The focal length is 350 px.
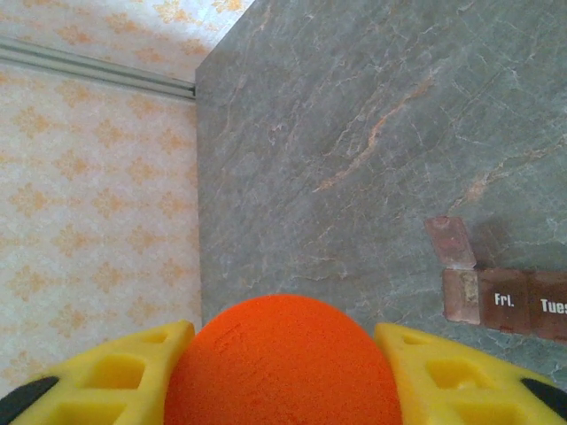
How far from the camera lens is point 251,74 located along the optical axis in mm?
532

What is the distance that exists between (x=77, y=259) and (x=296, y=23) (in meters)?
0.553

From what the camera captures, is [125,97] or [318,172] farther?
[125,97]

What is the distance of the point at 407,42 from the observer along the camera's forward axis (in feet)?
1.009

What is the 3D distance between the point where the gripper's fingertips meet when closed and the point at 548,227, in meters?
0.210

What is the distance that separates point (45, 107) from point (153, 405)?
29.55 inches

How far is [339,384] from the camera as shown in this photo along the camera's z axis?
69mm

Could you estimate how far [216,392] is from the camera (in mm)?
69

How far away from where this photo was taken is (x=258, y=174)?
0.509 m

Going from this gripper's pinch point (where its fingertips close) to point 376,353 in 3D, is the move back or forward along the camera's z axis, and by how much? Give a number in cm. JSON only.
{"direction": "back", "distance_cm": 2.0}

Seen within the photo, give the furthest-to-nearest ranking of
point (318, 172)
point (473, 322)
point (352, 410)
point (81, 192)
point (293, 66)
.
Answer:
point (81, 192)
point (293, 66)
point (318, 172)
point (473, 322)
point (352, 410)

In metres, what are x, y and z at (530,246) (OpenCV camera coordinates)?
(0.161, 0.024, 0.227)

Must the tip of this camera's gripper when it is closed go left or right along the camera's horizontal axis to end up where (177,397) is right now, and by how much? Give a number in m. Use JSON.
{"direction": "left", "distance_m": 0.020}

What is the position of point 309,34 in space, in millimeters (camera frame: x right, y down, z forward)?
(27, -214, 420)

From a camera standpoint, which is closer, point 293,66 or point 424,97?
point 424,97

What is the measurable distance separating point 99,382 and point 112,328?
2.255 ft

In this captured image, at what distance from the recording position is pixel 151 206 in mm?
723

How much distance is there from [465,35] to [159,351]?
30.1cm

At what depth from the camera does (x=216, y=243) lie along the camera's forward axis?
2.049ft

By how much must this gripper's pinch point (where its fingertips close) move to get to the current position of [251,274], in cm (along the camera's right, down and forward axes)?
(-5.4, 6.2, 42.8)

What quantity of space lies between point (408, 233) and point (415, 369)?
0.250m

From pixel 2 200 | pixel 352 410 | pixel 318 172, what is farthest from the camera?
pixel 2 200

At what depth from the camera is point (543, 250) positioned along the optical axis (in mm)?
221

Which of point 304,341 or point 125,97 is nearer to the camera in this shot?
point 304,341

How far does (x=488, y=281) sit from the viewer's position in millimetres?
226

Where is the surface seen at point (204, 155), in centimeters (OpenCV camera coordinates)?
(-16.2, -10.6, 67.8)

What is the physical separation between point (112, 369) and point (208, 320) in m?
0.615
